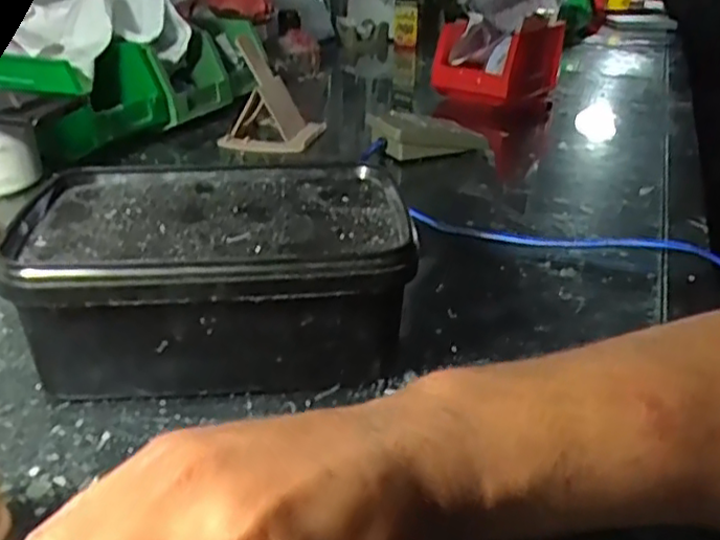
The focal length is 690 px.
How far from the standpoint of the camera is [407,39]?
1.293 metres

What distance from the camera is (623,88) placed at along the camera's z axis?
990 millimetres

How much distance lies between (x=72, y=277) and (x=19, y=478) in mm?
82

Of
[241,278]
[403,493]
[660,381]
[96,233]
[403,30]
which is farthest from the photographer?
[403,30]

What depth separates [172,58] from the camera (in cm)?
73.6

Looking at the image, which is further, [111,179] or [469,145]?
[469,145]

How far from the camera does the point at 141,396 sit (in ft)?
1.078

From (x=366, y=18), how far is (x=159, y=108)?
769 mm

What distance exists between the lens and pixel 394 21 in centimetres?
134.0

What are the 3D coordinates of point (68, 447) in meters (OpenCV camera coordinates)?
(-0.123, 0.075, 0.301)

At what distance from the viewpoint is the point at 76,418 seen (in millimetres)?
319

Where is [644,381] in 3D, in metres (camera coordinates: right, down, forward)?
(0.096, 0.038, 0.228)

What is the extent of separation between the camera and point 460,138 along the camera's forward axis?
0.675m

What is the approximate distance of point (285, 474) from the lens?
0.537ft

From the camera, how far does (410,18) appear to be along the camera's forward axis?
50.73 inches

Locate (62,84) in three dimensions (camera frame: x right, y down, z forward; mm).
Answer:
(-249, -156, 596)

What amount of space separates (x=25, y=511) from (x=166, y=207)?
6.34 inches

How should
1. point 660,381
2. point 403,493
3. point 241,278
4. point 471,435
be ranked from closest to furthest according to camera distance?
point 403,493
point 471,435
point 660,381
point 241,278

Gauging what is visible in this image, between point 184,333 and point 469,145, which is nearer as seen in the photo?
point 184,333

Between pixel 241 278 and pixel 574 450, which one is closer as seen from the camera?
pixel 574 450

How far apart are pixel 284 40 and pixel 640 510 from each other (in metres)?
0.882

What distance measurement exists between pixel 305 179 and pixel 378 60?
1016mm

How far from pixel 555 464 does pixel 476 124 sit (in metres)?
0.768
